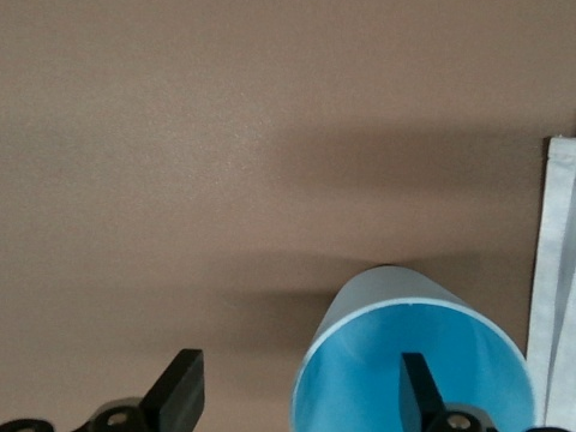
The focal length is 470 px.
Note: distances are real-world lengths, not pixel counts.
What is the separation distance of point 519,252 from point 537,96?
0.073m

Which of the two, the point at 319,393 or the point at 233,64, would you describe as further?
the point at 233,64

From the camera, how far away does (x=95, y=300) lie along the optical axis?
24.1cm

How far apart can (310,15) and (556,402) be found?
21.9cm

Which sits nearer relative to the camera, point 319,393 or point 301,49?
point 319,393

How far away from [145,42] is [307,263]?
128mm

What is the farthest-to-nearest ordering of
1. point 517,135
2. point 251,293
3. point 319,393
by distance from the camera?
point 251,293 > point 517,135 > point 319,393

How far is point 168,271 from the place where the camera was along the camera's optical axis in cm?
23.4

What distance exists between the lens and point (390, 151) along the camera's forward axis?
213 millimetres

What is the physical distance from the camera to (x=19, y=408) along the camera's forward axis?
0.832ft

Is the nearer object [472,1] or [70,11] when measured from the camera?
[472,1]

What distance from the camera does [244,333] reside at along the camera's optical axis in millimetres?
233

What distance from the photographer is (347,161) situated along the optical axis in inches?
8.49

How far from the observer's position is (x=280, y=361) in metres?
0.233

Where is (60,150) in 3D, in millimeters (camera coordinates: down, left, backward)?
(-32, 109, -233)

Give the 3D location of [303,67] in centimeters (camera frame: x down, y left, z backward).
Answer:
(-6.8, -0.7, -21.3)

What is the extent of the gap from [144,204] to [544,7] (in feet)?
0.676

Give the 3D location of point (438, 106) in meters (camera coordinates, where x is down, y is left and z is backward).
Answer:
(-0.050, -0.069, -0.207)

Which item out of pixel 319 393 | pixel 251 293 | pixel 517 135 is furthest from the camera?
pixel 251 293

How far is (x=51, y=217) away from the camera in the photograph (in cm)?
23.8

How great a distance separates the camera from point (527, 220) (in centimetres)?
20.8

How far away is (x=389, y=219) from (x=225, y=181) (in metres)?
0.080

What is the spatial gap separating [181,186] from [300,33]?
0.091 m
